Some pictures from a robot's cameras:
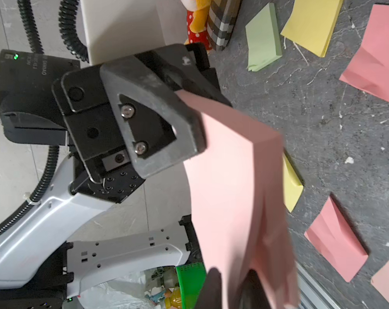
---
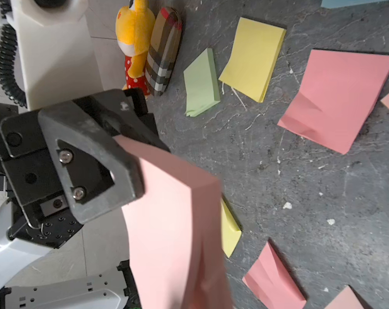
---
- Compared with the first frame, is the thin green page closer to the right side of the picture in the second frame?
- no
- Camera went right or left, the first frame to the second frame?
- right
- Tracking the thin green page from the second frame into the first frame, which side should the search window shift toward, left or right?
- right
